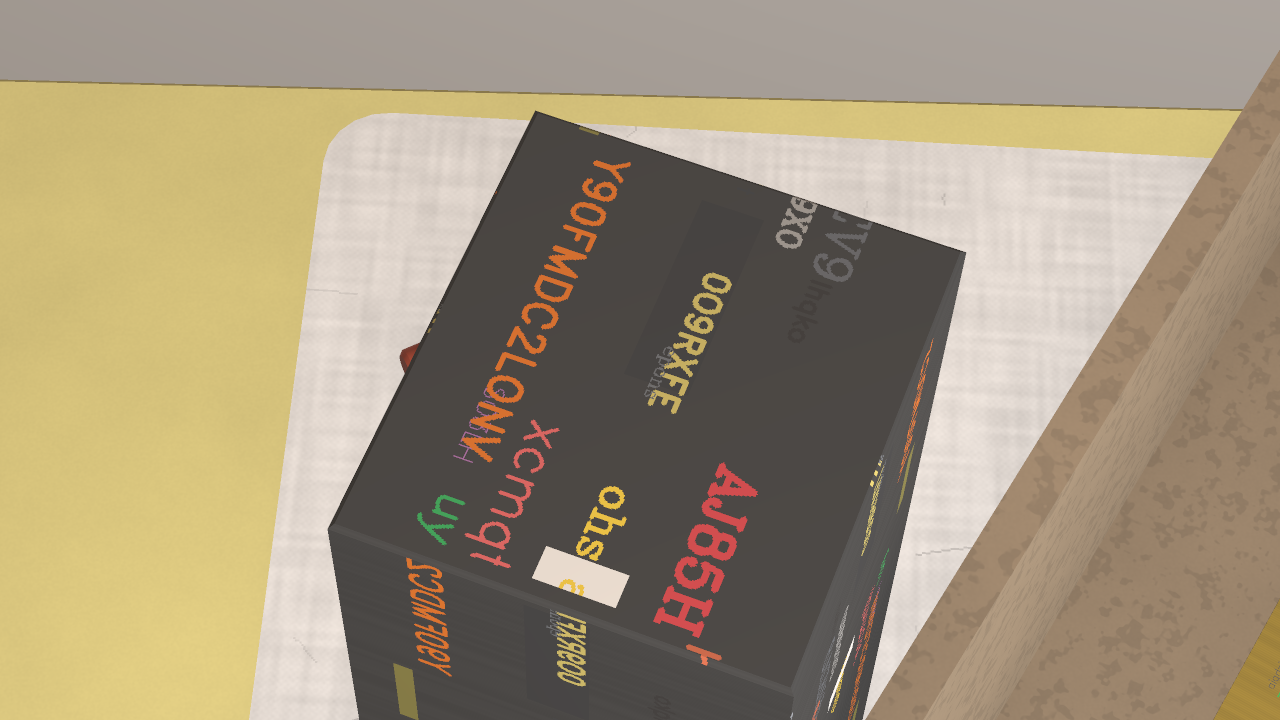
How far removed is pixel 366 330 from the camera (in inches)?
25.84

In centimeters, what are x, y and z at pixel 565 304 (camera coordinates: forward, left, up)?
(41.8, 1.1, 0.8)

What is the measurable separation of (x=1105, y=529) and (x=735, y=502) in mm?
239

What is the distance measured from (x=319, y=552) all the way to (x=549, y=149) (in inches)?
8.53

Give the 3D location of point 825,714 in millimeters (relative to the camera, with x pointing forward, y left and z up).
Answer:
(463, -30, -58)

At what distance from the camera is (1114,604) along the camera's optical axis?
0.621m

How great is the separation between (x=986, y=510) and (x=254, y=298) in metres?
0.177

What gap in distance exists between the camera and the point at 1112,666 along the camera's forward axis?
0.614m

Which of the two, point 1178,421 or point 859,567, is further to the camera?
point 1178,421

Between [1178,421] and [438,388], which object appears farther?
[1178,421]

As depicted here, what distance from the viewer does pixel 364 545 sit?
399 millimetres

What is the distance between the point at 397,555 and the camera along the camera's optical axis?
0.398 meters

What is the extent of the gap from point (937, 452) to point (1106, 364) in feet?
0.425

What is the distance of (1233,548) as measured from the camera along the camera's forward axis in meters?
0.629

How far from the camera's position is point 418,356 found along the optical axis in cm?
41.3

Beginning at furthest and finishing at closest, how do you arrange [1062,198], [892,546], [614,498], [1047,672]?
[1062,198] > [1047,672] > [892,546] > [614,498]

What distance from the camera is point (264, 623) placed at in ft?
2.028

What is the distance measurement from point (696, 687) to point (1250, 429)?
0.923 ft

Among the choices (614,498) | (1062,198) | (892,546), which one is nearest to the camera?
(614,498)

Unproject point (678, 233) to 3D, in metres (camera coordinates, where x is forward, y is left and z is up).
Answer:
(0.425, -0.006, 0.019)

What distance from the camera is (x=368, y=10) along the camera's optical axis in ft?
3.396

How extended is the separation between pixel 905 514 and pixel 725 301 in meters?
0.088
